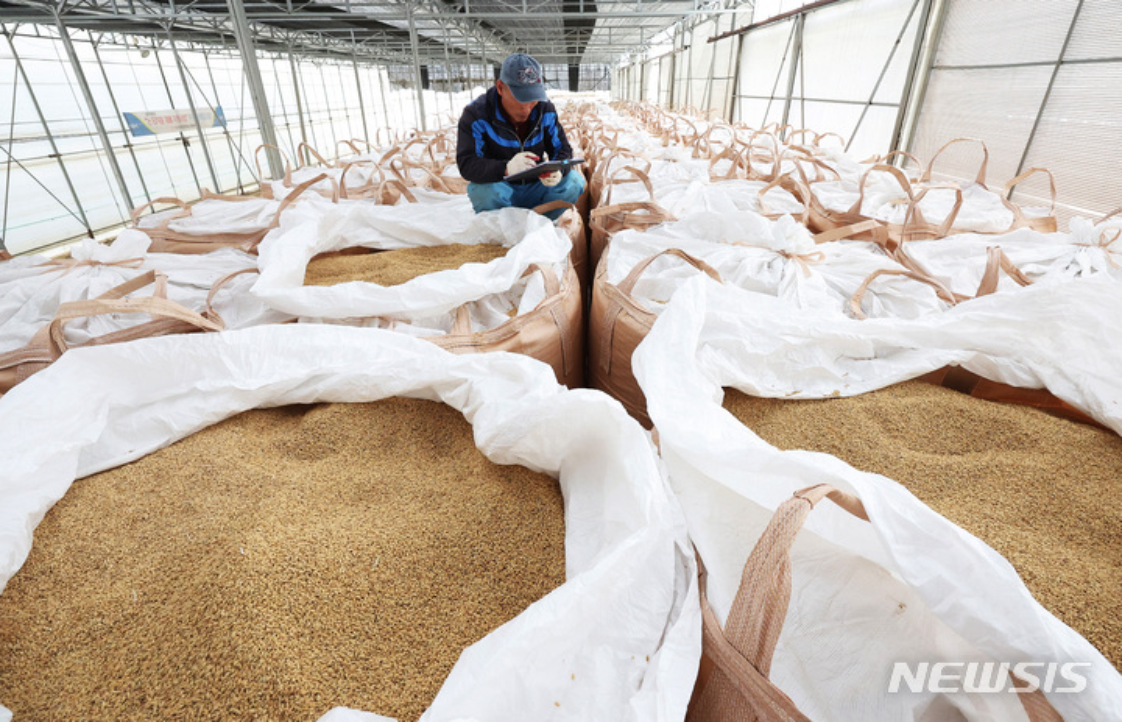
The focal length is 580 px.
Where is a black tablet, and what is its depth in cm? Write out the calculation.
Pixel: (543, 169)
Opposite edges: (504, 180), (583, 159)
Size in pixels = sqrt((583 - 504)**2 + (180 - 159)**2) = 82 px
Physical size ~ 29.0 cm
Depth = focal length * physical size / size in pixels = 580 * 29.0 / 82 = 205.1 cm
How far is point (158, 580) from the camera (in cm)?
94.3
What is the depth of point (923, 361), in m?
1.32
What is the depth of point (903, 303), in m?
1.62
